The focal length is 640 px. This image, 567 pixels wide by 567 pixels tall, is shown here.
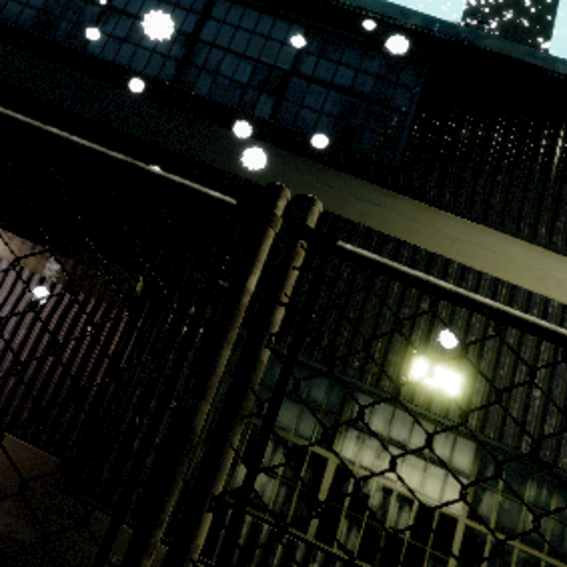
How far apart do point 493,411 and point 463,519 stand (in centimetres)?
99

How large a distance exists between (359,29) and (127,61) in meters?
2.82

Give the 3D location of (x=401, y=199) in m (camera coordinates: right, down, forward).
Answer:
(1.22, -0.96, 7.21)

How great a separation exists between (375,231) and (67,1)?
4610 millimetres

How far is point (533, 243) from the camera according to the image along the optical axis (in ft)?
23.9

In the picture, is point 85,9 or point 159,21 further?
point 85,9

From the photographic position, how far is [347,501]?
6710 millimetres

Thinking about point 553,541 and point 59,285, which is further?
point 59,285

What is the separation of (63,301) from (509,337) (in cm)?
520

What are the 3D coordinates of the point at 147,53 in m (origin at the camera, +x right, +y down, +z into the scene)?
(-1.61, -2.76, 7.21)

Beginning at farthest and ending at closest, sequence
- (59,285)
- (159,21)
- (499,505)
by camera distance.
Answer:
(59,285), (499,505), (159,21)

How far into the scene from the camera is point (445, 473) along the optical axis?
272 inches

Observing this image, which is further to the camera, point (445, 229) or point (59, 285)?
point (59, 285)

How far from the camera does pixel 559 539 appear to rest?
6.97 m

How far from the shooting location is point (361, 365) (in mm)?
6810

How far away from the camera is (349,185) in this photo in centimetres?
715

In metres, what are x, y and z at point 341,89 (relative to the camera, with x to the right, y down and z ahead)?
(0.68, -2.30, 7.52)

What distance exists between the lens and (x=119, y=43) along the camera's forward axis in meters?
7.18

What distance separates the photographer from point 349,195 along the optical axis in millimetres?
7125

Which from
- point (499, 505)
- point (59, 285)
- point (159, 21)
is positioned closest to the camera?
point (159, 21)

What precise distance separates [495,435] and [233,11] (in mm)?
5299

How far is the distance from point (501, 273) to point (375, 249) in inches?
49.9

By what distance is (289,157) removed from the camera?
7.10 meters
